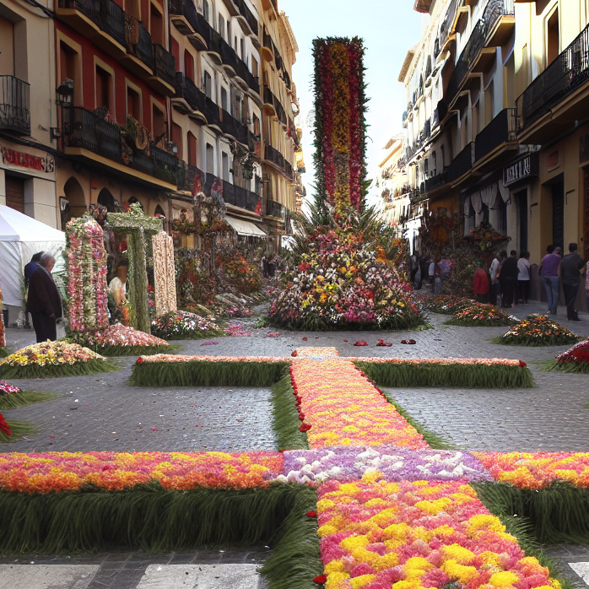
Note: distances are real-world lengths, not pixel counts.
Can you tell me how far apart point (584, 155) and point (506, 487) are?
688 inches

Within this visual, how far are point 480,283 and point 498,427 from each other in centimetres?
1523

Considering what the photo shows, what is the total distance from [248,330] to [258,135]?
37.0 meters

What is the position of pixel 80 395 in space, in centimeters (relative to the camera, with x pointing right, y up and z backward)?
(-220, -104, -855)

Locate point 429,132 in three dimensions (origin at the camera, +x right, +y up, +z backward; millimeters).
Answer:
(7700, 9246, -49422)

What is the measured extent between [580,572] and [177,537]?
6.00ft

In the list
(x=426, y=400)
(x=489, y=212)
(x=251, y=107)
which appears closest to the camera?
(x=426, y=400)

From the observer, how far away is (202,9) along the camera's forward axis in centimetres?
3735

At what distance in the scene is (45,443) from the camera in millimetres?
6150

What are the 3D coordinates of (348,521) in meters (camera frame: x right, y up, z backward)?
(0.23, -0.96, -3.54)

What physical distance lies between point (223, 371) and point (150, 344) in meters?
3.26

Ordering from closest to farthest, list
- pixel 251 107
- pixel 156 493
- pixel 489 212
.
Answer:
pixel 156 493 → pixel 489 212 → pixel 251 107

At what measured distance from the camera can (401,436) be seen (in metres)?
5.12

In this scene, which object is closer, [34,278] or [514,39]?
[34,278]

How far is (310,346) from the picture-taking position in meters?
12.5

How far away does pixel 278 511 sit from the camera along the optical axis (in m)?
4.05

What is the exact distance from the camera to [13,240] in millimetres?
15498

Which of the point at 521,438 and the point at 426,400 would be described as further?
the point at 426,400

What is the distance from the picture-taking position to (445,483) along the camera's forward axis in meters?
4.09

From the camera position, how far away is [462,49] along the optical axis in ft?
125

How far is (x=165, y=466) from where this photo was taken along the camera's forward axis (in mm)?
4374

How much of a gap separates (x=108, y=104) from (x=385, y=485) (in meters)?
23.7
